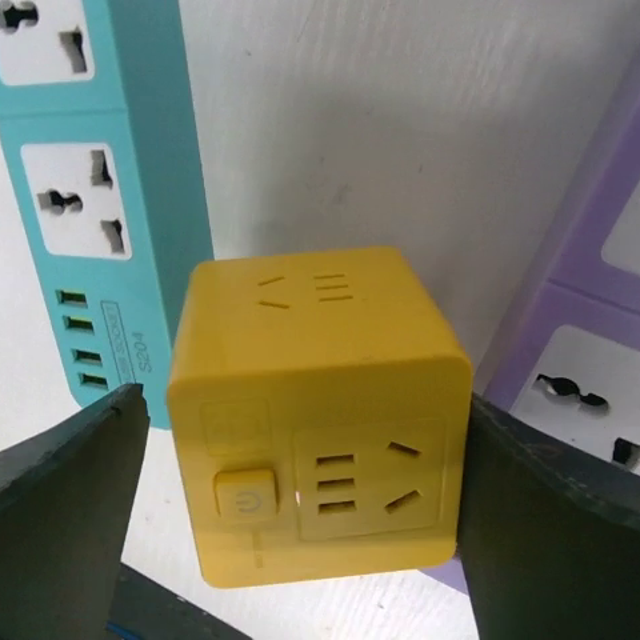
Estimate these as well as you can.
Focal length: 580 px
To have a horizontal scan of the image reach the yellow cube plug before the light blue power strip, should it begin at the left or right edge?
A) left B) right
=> B
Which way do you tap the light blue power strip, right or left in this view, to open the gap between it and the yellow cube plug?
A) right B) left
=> B
